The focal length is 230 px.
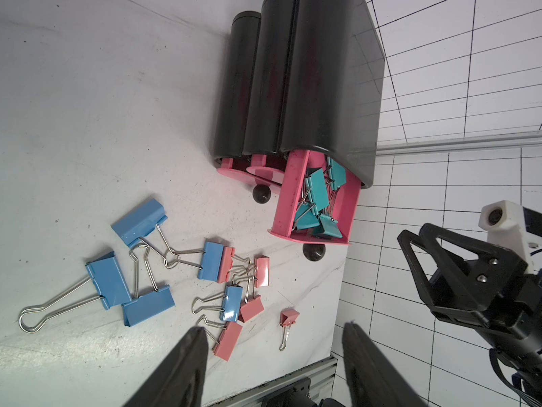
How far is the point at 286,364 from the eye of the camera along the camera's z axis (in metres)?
0.537

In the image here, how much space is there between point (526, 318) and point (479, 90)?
0.618m

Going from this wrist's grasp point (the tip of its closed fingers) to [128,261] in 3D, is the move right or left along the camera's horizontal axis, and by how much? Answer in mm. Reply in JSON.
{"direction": "left", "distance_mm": 160}

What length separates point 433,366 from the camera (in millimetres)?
640

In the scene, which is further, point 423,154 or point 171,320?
point 423,154

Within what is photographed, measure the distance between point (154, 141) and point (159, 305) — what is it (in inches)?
7.24

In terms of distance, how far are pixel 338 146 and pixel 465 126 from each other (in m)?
0.709

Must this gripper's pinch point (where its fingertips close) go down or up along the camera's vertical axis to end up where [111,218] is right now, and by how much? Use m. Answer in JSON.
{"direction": "up", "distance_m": 0.035}

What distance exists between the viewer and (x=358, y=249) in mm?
862

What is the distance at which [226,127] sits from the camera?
305 millimetres

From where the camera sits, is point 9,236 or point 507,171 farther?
point 507,171

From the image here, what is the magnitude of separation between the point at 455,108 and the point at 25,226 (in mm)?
898

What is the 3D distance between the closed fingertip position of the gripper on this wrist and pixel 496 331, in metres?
0.204

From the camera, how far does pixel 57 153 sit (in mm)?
202

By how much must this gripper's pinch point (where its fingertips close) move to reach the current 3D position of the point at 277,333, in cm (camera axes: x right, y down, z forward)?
(1.6, 21.7, 40.5)

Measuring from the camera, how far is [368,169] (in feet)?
1.062

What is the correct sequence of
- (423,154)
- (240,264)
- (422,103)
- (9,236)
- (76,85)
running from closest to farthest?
1. (9,236)
2. (76,85)
3. (240,264)
4. (422,103)
5. (423,154)

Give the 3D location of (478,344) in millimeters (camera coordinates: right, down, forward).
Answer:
(538, 344, 602)

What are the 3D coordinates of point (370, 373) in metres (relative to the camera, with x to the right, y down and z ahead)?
(0.029, 0.047, 0.068)

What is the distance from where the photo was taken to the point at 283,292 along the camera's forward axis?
1.666ft

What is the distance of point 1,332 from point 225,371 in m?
0.298

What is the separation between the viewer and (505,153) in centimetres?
68.5

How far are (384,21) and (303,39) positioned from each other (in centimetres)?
36.7

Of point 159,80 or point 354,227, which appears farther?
point 354,227

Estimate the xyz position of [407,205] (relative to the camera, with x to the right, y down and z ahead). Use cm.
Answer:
(47.2, 0.6, 80.6)

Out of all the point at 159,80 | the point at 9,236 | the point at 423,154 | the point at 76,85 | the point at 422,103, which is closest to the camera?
the point at 9,236

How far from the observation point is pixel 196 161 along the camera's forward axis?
31.6 centimetres
